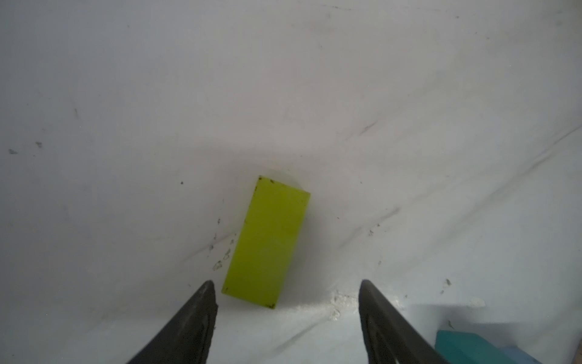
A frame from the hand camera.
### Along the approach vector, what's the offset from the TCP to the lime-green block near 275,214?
2.7cm.

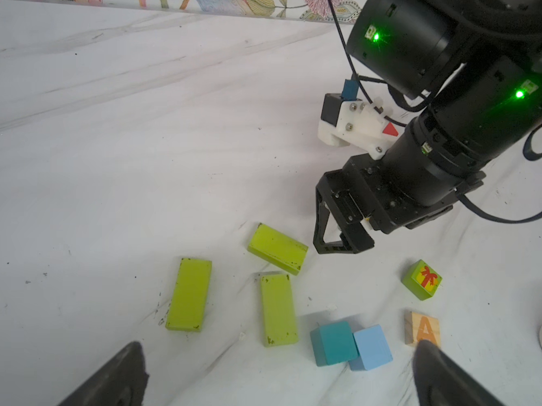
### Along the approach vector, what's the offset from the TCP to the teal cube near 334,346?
10.0cm.

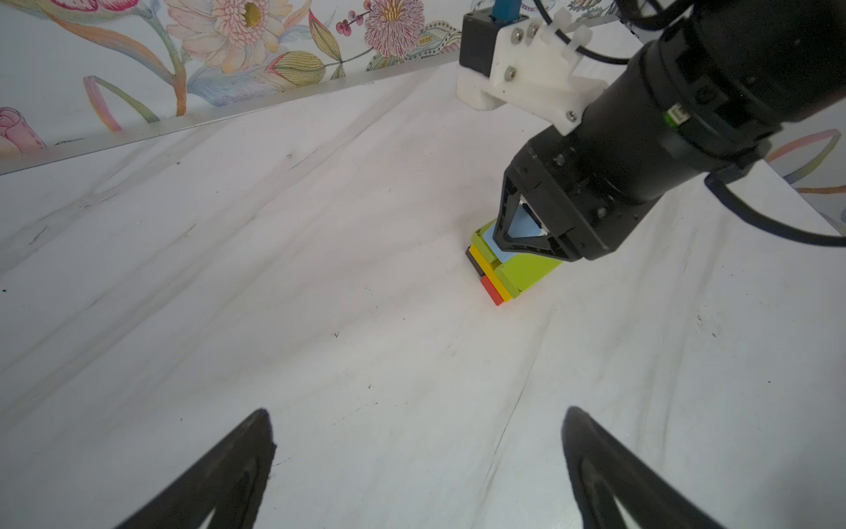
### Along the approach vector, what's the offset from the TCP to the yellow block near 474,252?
20.3cm.

